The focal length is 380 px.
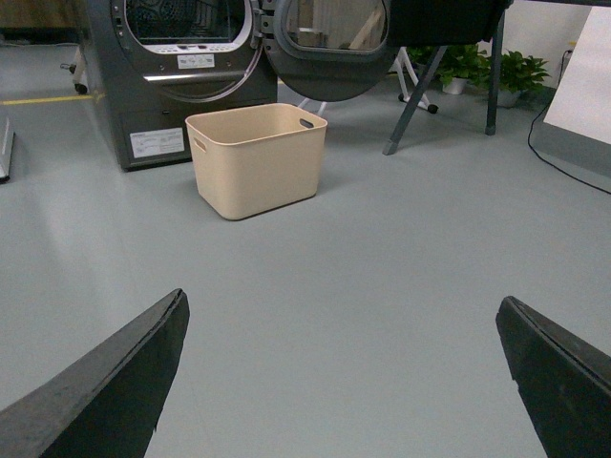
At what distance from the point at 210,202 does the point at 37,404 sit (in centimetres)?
115.3

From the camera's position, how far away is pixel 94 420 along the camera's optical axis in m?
0.064

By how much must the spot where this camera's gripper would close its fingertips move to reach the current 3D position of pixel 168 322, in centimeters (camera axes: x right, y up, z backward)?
(-4.1, -0.2, 1.5)

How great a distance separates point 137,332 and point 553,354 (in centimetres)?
8.8

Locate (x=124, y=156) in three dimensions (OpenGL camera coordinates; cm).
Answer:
(-62.5, 27.3, -131.5)

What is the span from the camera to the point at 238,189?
1095 mm

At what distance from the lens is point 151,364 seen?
8.1cm

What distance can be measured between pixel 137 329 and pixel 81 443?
0.024m

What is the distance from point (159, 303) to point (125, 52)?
1341 mm

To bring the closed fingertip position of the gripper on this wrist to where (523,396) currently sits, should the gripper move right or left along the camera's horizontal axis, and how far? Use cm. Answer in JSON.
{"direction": "right", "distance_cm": 4.3}

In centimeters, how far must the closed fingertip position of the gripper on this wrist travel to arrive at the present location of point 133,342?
5.2

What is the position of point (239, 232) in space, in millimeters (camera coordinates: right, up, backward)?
(-190, 7, -1108)

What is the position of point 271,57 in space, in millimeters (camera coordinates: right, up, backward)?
(-120, 638, -1368)

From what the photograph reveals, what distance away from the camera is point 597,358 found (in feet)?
0.247

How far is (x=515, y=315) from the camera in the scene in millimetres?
92

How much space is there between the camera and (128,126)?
1.274 m

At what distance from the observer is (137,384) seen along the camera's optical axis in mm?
76

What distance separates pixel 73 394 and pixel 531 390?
0.306 ft

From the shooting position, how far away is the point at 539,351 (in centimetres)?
8.4

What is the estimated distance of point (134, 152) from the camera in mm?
1322
